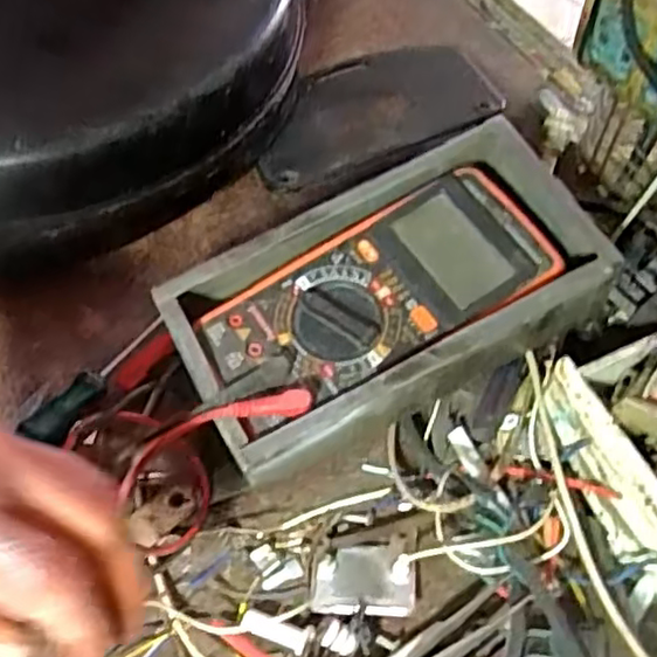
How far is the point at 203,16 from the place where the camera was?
431 mm

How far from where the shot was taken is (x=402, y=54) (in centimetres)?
54.1

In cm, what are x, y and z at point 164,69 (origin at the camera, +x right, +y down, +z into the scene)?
(-8.5, -13.5, 40.4)

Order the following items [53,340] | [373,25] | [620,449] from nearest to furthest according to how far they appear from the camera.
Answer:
1. [620,449]
2. [53,340]
3. [373,25]

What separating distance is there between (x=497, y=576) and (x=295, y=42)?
328 millimetres

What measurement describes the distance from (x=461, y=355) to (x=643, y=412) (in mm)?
83

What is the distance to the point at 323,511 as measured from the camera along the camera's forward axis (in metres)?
0.38

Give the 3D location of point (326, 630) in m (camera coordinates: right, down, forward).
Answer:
(-0.001, 0.135, 0.339)

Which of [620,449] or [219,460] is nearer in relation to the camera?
[620,449]

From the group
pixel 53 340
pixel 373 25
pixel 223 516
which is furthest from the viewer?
pixel 373 25

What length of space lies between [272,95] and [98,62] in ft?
0.32

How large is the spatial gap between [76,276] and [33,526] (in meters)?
0.24

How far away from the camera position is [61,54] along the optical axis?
1.360 feet

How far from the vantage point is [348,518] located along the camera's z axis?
374mm

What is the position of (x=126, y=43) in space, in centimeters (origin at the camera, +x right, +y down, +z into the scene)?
(-10.8, -15.3, 41.7)

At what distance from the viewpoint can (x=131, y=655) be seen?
1.111 ft

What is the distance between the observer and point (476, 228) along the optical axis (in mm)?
398

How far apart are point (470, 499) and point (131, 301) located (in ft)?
0.74

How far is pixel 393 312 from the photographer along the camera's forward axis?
1.240 feet

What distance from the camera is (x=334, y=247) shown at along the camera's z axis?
398 millimetres

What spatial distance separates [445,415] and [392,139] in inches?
7.50

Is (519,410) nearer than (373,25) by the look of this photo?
Yes
